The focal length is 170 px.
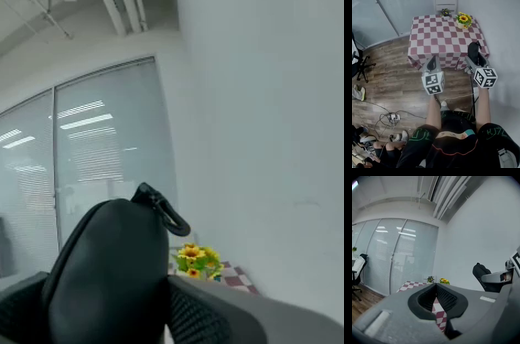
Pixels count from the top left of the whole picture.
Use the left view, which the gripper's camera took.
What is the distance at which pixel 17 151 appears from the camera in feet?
4.262

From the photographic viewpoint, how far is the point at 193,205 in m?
1.243

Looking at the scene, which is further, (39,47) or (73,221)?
(39,47)

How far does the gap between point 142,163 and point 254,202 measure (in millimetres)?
854

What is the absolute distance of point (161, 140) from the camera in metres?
1.332

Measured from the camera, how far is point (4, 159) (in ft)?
4.205

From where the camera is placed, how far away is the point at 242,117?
727mm

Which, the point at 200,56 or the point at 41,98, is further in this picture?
the point at 41,98

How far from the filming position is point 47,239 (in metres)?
1.179

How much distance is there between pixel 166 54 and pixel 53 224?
6.187 feet

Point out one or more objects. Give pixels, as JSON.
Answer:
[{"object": "black zippered pouch", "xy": [106, 320]}]

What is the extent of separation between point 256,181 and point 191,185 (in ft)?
2.083

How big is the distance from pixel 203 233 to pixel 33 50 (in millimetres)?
2866

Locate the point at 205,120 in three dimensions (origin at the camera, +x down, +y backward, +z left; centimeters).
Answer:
(-38.6, -132.8, -26.3)

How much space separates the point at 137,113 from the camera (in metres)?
1.365

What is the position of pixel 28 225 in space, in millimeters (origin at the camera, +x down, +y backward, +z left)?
(527, -1190, 1413)

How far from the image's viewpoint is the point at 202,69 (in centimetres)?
113.7
